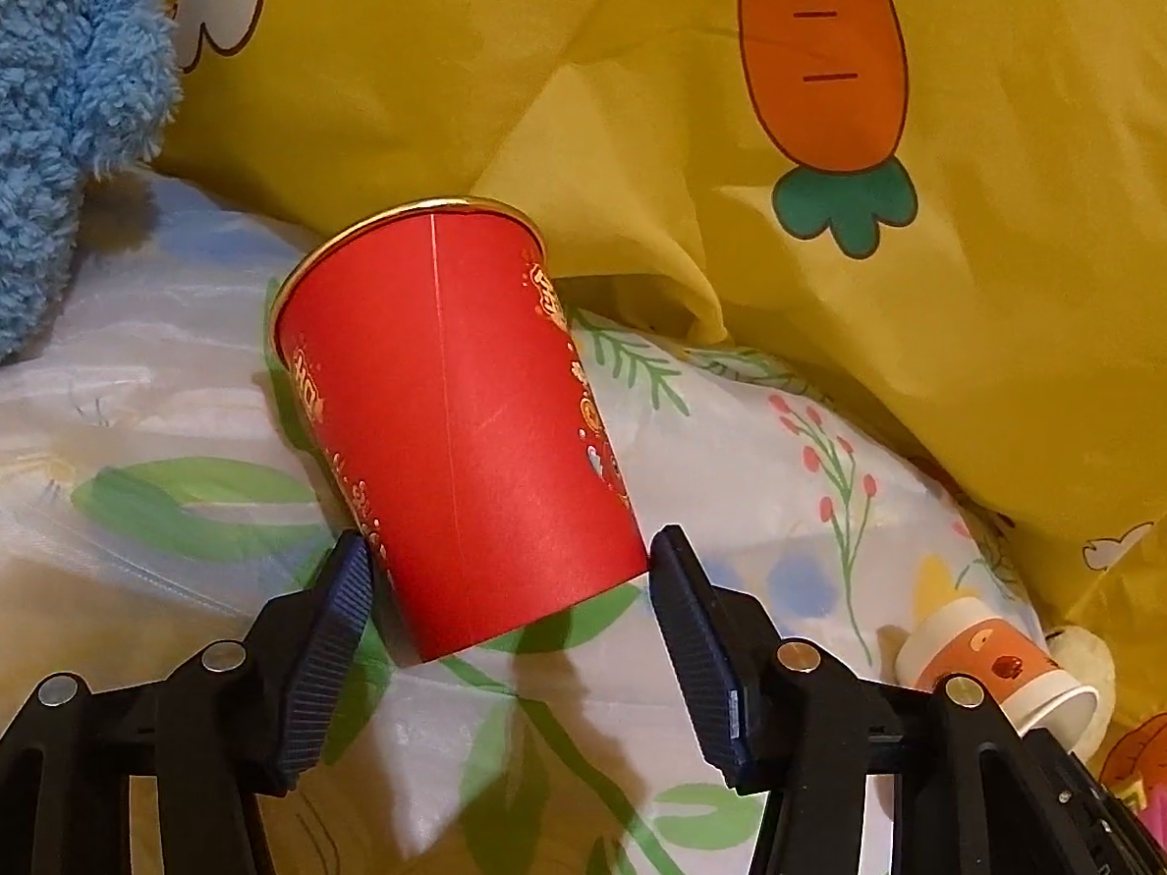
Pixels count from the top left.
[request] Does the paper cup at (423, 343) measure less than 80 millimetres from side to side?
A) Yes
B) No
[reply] A) Yes
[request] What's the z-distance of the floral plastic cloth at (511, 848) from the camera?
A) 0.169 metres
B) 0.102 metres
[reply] B) 0.102 metres
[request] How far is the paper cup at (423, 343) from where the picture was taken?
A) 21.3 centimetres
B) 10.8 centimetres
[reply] B) 10.8 centimetres
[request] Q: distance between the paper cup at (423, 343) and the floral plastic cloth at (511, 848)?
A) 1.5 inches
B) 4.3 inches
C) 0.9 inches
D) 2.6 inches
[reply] B) 4.3 inches
